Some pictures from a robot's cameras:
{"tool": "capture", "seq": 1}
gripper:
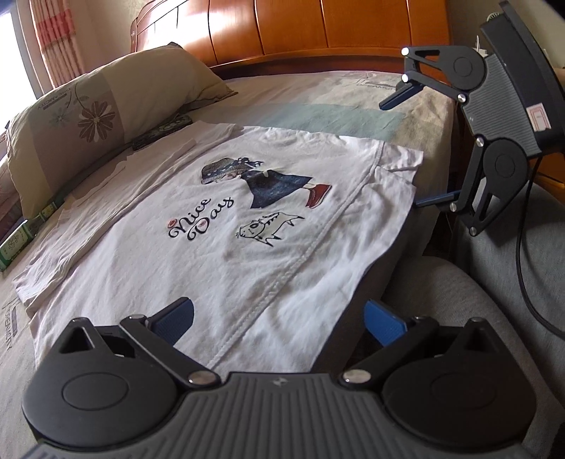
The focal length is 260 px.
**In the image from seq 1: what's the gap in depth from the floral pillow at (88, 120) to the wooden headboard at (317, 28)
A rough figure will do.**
14 cm farther.

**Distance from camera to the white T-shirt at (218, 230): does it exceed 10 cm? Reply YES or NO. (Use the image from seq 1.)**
YES

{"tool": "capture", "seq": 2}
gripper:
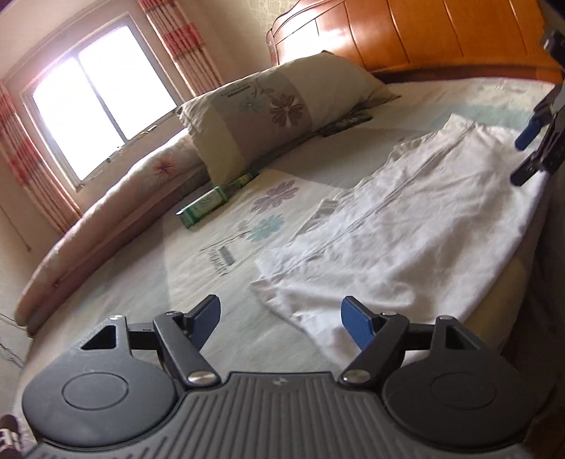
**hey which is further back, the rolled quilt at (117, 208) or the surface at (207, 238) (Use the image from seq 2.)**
The rolled quilt at (117, 208) is further away.

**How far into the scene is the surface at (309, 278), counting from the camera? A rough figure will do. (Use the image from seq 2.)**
25 cm from the camera.

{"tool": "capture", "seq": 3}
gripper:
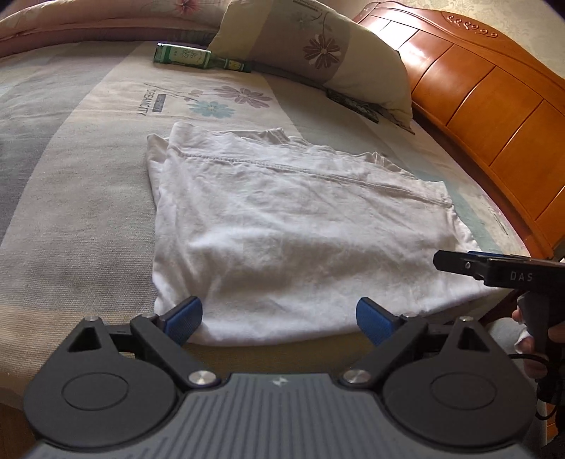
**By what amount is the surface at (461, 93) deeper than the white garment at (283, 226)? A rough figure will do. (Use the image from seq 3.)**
That's about 54 cm.

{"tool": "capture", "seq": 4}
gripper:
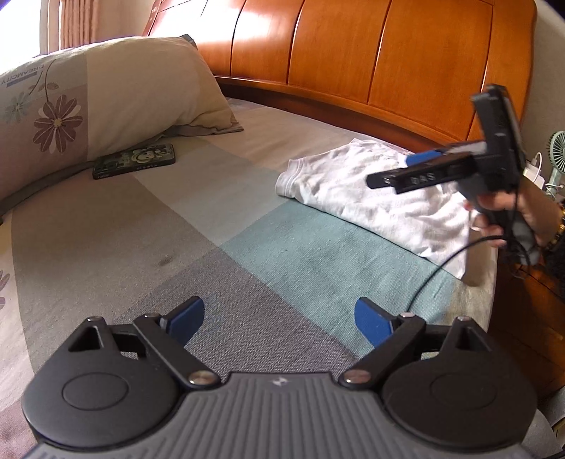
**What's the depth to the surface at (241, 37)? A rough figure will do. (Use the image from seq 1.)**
About 78 cm from the camera.

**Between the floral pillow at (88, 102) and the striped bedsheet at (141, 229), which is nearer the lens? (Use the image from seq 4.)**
Pretty sure it's the striped bedsheet.

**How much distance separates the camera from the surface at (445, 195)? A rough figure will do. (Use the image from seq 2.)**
I'd say 24 cm.

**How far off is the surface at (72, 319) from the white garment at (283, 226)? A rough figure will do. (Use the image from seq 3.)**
Looks like 18 cm.

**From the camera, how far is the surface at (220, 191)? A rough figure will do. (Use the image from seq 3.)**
About 23 cm from the camera.

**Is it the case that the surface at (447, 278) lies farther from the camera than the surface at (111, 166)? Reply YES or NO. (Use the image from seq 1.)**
NO

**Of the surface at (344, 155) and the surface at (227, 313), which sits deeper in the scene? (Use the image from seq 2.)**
The surface at (344, 155) is more distant.

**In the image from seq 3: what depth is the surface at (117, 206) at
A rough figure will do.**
The depth is 19 cm.

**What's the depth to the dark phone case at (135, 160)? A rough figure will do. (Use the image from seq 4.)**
I'd estimate 41 cm.

